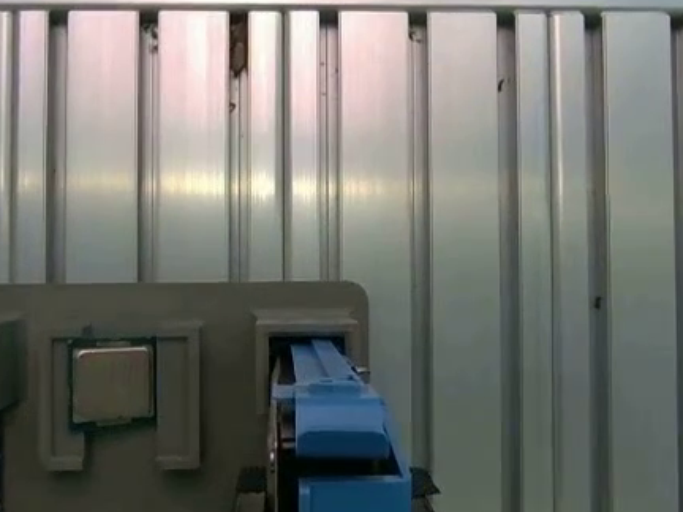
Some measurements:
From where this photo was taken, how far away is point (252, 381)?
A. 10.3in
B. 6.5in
A
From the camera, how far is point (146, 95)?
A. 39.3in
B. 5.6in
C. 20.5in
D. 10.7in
D
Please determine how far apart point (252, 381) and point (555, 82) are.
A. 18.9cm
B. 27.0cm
A
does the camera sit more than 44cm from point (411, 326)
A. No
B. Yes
A
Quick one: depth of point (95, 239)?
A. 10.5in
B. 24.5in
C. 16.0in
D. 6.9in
A
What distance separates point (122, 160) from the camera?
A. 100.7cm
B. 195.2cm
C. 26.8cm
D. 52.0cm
C
